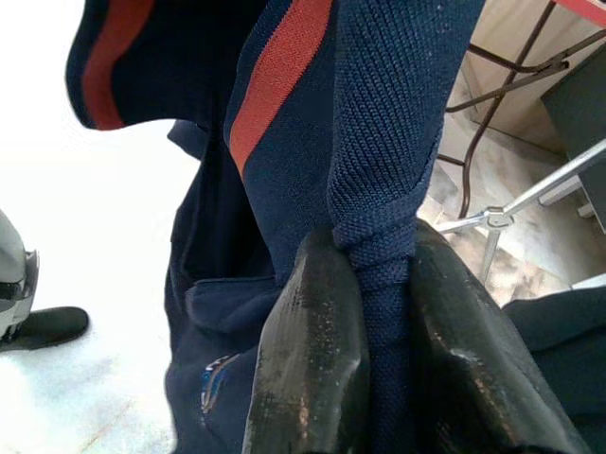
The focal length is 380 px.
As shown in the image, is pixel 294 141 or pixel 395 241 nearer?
pixel 395 241

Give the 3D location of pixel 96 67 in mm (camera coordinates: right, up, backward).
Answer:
(-93, 70, -170)

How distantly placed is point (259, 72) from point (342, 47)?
6.2 cm

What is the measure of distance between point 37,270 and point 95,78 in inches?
14.87

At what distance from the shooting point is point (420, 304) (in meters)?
0.06

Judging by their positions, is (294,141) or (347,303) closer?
(347,303)

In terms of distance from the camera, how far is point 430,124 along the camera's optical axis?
68 millimetres

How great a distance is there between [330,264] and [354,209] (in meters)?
0.01

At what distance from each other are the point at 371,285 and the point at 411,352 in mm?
13

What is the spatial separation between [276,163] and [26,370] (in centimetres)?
73.6

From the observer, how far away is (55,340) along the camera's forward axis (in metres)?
0.67

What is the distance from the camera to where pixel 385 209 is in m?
0.07

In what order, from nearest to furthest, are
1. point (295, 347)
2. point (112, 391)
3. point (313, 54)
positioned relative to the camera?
1. point (295, 347)
2. point (313, 54)
3. point (112, 391)

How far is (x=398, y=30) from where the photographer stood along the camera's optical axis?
0.06 metres

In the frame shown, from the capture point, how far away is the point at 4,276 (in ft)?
1.30

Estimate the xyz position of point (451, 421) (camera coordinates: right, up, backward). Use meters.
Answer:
(0.021, -0.028, -0.055)

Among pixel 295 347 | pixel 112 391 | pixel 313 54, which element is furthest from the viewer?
pixel 112 391

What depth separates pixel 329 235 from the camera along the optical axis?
7.5 cm

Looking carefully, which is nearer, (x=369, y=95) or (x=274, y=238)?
(x=369, y=95)

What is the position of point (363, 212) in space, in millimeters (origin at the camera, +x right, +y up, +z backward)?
(11, 2, -70)

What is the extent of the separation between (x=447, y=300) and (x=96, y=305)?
797 mm

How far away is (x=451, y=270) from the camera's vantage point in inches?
2.61

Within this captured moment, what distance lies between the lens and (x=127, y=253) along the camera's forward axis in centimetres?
79.2
